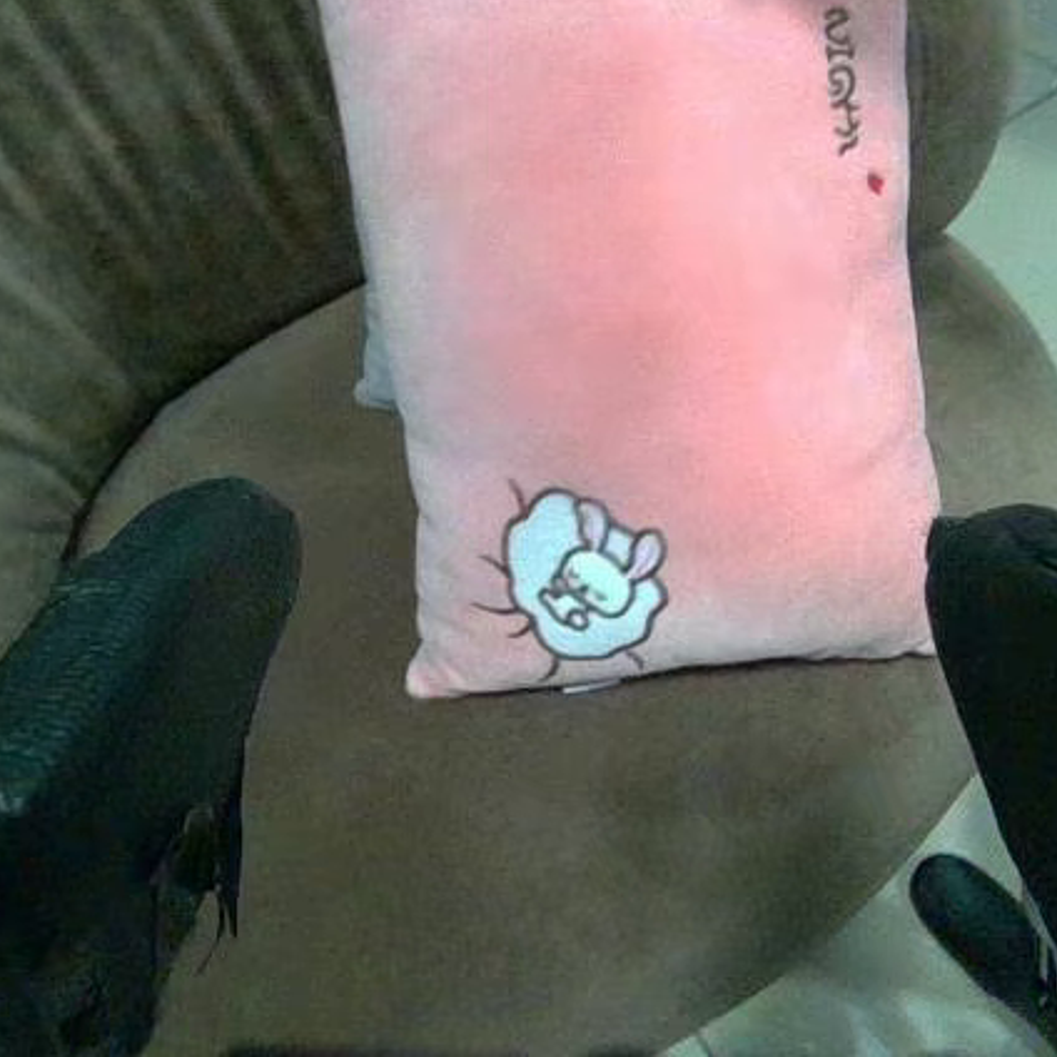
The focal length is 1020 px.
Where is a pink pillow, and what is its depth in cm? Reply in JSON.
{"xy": [621, 95], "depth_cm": 41.6}
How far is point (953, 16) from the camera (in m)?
0.59
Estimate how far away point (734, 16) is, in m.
0.41
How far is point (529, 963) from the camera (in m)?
0.47
